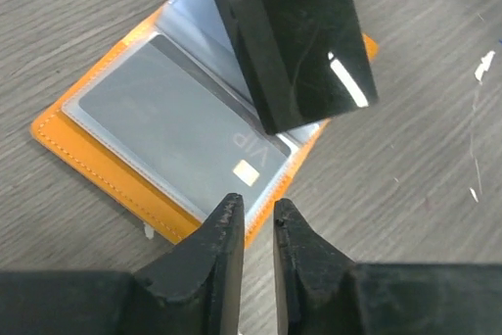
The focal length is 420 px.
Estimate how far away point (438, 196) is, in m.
0.241
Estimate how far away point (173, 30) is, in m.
0.199
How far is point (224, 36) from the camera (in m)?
0.205
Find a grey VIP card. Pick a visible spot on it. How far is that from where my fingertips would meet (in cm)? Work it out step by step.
Where the fingertips would meet: at (257, 208), depth ≈ 14.9 cm
Grey VIP card: at (156, 110), depth ≈ 18.6 cm
Forward = object depth - fingertip depth = 18.6 - 14.9 = 3.7 cm
Right of the fingertips ≈ -4.5 cm
Down from the fingertips ≈ -3.9 cm
Total distance = sqrt(forward^2 + right^2 + down^2) = sqrt(3.7^2 + (-4.5)^2 + (-3.9)^2) = 7.0 cm
